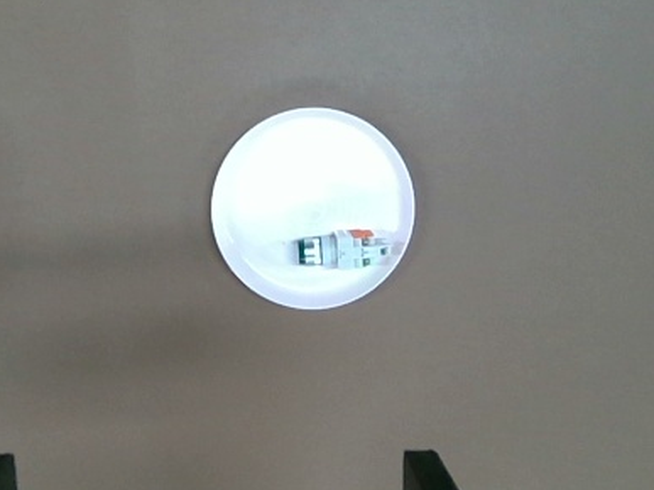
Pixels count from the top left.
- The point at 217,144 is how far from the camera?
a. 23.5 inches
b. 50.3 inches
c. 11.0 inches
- a.
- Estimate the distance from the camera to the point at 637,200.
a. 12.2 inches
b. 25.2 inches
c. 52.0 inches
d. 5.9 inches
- b.
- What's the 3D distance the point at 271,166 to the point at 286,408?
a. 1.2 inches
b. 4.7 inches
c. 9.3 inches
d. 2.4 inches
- c.
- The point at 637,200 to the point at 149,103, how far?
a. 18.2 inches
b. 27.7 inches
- a.
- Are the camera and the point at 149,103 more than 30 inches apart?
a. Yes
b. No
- b.
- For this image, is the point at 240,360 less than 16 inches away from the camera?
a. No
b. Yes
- a.
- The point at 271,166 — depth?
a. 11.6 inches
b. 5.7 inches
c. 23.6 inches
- c.
